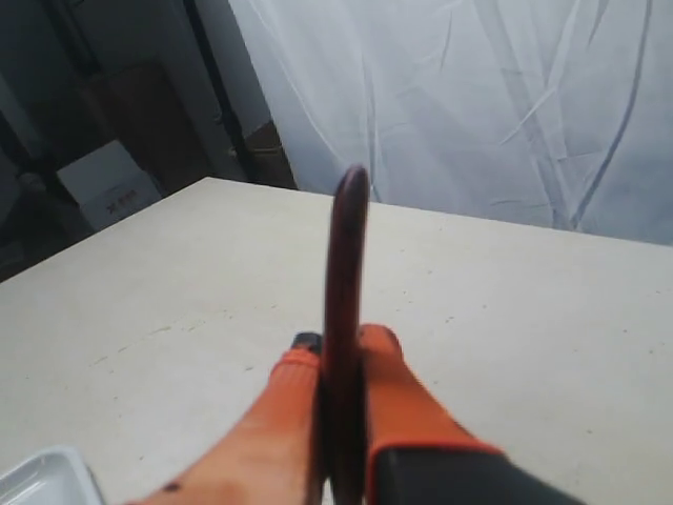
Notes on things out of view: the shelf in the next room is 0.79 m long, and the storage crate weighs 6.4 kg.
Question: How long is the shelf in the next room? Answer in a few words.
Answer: 0.79 m

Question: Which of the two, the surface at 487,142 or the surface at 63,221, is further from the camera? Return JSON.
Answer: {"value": "surface at 63,221"}

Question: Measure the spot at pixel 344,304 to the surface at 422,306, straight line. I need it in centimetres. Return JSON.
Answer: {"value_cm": 28.4}

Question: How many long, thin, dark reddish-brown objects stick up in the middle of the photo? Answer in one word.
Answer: One

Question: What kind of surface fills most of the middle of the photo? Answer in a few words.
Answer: A pale cream tabletop

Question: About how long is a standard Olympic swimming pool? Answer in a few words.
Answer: 50 metres

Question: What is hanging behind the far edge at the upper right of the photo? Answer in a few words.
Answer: A whitish, wrinkled sheet

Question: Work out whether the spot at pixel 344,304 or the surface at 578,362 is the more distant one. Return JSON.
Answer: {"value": "surface at 578,362"}

